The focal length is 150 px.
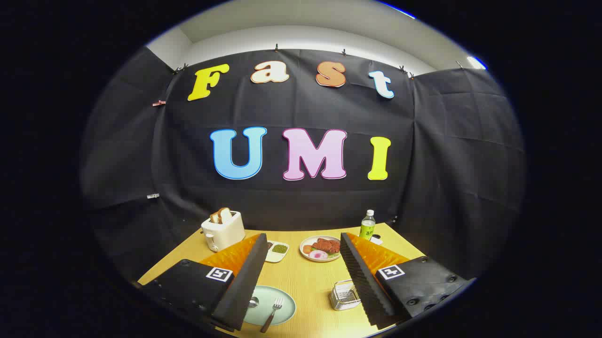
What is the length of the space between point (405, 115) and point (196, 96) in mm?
1458

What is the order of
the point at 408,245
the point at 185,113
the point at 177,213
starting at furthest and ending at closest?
1. the point at 177,213
2. the point at 185,113
3. the point at 408,245

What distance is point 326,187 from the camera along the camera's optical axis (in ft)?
2.894

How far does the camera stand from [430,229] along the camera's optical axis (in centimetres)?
71.1

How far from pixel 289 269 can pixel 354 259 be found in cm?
52.3

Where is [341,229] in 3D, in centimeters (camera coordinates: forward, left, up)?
(84.8, -21.5, -36.9)

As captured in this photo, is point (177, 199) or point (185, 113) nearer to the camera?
point (185, 113)

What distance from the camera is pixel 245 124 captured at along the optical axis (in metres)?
0.768

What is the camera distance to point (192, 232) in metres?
0.805

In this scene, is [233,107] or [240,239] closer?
[240,239]

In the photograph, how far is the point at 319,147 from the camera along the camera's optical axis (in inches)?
33.14

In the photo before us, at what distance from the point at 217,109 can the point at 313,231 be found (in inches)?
39.52

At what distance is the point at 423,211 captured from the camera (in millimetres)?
800

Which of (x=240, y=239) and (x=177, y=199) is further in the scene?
(x=177, y=199)

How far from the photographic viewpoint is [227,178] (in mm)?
800

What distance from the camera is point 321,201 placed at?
893mm

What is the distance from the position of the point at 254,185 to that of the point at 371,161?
2.359 feet

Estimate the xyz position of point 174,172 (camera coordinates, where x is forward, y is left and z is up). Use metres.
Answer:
(0.740, 0.852, 0.017)

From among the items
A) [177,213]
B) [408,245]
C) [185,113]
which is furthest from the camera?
[177,213]

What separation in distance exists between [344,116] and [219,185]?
0.870 meters

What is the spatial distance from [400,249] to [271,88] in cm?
118.8

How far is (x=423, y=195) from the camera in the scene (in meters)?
0.820

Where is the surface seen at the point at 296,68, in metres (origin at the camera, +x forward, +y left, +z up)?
(0.742, 0.054, 0.766)
